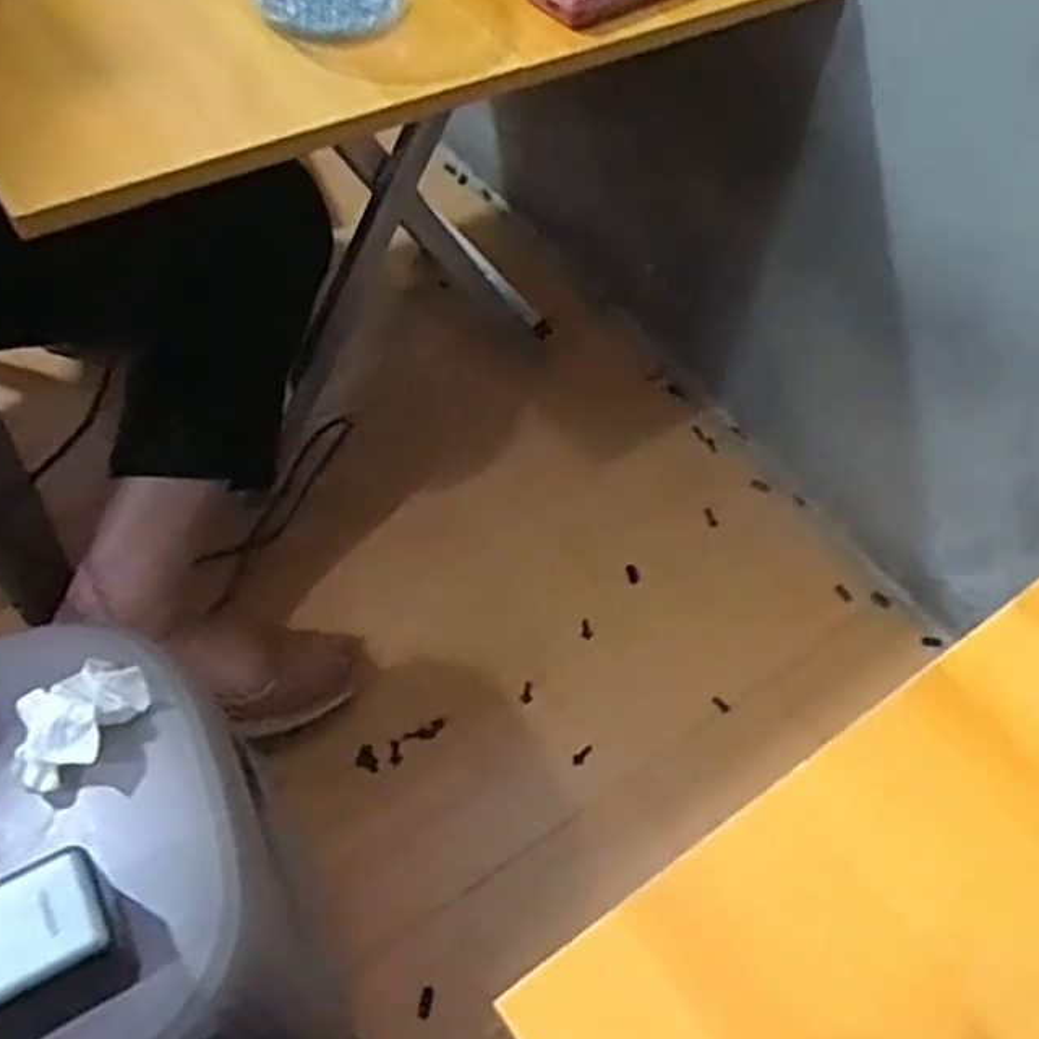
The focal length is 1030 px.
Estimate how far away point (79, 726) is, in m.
0.517
